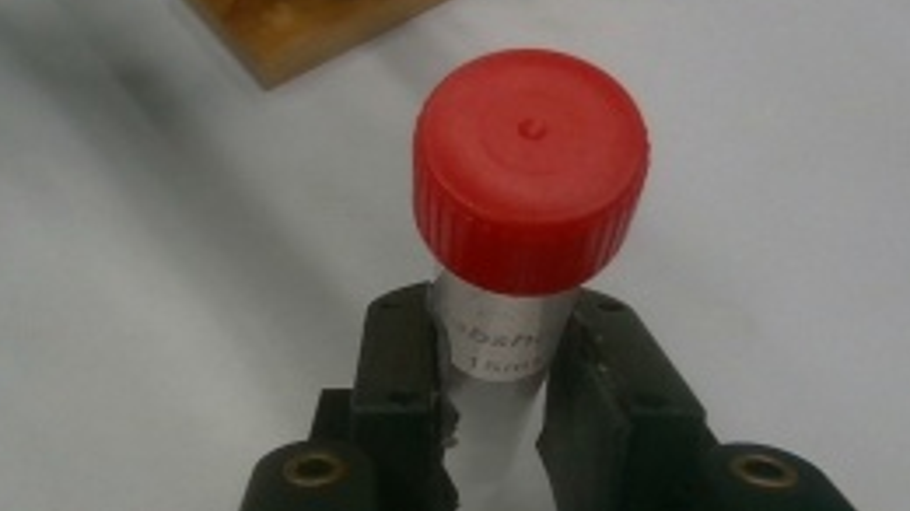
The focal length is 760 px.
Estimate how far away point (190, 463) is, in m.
0.200
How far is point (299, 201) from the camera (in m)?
0.242
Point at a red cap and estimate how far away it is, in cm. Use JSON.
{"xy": [530, 131], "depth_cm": 6.5}
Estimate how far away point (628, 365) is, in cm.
8.3
